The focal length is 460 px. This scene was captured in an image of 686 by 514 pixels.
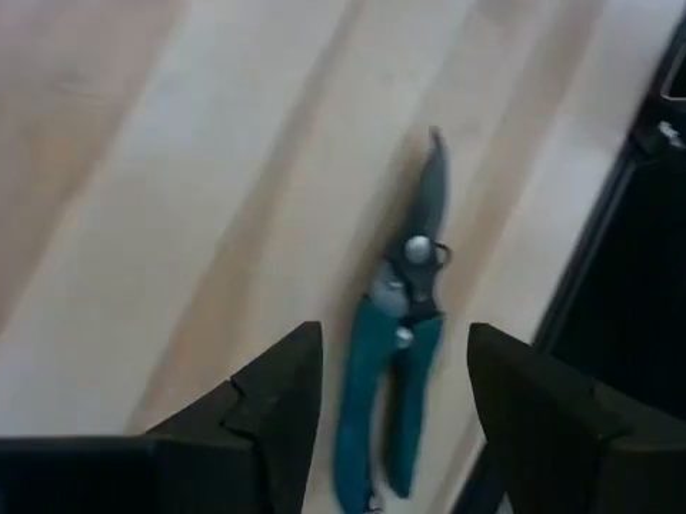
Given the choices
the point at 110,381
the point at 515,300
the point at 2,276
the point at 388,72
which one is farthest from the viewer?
the point at 515,300

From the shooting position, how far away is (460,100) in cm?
20.7

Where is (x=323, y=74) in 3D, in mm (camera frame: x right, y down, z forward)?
(-7, -67, 171)

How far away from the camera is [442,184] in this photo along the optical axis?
20.3 cm

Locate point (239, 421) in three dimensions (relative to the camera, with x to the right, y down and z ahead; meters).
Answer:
(-0.014, 0.022, 0.062)

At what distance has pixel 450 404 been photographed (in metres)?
0.246

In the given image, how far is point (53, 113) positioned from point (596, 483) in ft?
0.504

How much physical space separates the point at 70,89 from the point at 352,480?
0.593ft

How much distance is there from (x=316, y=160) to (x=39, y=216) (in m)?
0.092

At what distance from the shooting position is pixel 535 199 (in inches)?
9.73

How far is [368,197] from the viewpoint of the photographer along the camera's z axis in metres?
0.192

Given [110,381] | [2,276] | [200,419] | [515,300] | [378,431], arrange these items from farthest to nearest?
[515,300], [378,431], [110,381], [2,276], [200,419]

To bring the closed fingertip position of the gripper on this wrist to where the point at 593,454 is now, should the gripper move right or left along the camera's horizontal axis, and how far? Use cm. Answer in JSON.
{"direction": "right", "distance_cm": 2.0}

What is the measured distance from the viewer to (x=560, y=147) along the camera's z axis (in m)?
0.250

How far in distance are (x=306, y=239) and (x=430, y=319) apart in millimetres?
68

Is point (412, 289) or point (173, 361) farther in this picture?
point (412, 289)

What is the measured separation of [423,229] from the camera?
0.194 m

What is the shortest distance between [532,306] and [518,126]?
4.07 inches

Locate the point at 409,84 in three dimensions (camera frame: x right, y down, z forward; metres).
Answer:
(0.028, -0.071, 0.191)

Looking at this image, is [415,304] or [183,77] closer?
[183,77]

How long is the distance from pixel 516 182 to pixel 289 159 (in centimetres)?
12.8

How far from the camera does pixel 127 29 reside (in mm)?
137

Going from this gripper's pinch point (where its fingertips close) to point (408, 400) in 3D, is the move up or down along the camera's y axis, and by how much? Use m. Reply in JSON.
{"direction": "down", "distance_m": 0.046}

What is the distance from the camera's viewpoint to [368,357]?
0.190 m

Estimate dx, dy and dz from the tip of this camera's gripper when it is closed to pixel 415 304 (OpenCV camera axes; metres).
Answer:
(0.018, 0.001, 0.090)

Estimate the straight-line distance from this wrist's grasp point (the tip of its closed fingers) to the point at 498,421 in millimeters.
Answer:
29
